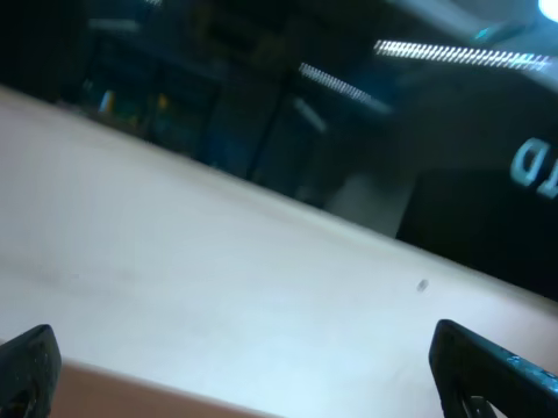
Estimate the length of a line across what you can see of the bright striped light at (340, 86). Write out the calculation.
Real span ≈ 18.1 cm
Opposite edges: (300, 67), (390, 111)
Apparent span = √((390 - 300)² + (111 - 67)²) = 100 px
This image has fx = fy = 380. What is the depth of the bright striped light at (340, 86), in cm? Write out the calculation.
Distance from the camera = focal length × real span / apparent span = 380 × 18.1 / 100 = 68.8 cm
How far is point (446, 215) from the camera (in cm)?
72.5
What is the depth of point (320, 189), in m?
0.680
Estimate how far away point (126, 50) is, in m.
0.594
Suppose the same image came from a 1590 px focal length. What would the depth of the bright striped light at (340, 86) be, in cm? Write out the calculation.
Distance from the camera = focal length × real span / apparent span = 1590 × 18.1 / 100 = 287.8 cm
